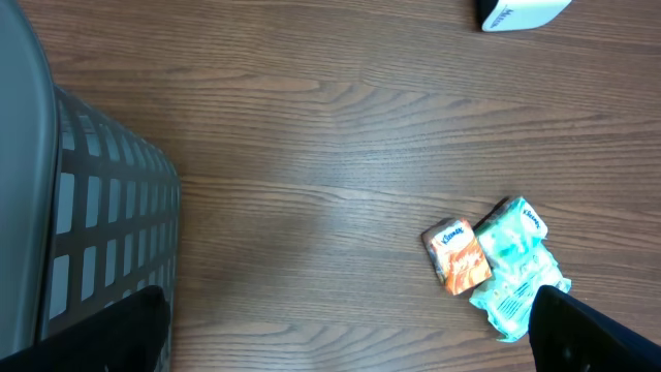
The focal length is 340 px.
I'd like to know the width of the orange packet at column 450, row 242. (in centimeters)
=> Approximately 5.6 cm.
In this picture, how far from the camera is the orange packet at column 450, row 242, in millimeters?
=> I'd say 376 mm.
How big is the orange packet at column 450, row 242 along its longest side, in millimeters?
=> Probably 80 mm.
